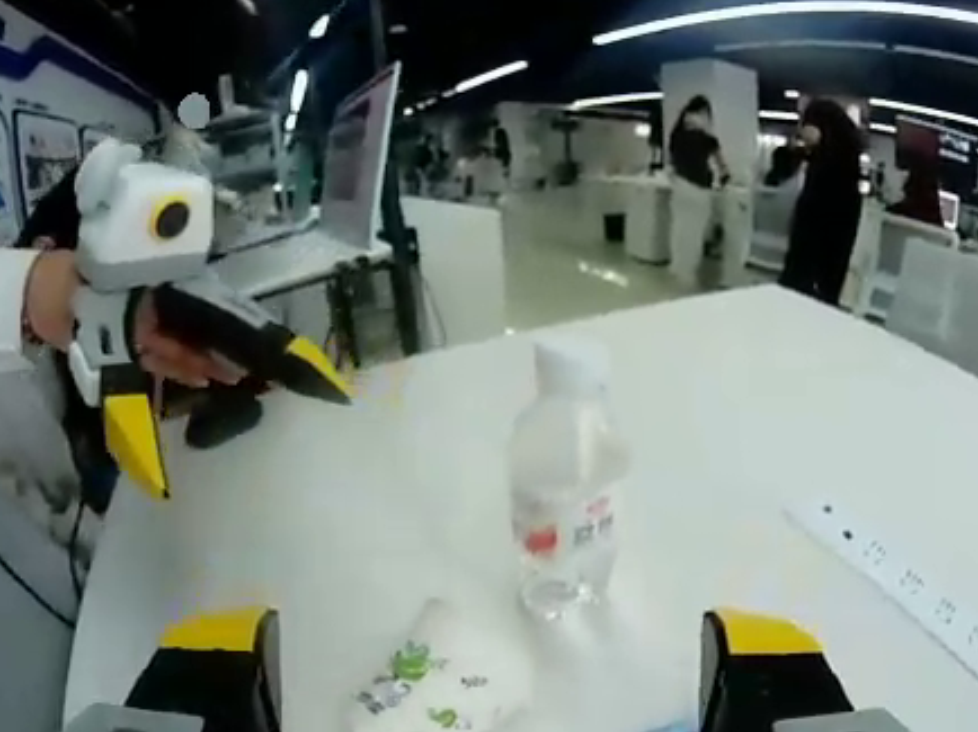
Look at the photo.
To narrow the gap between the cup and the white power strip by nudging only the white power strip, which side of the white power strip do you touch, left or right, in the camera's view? right
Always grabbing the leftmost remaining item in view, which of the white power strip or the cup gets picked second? the white power strip
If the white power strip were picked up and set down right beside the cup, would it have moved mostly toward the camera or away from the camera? toward the camera
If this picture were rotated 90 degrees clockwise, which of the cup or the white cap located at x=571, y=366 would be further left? the cup
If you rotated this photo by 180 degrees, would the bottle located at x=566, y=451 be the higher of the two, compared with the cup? no
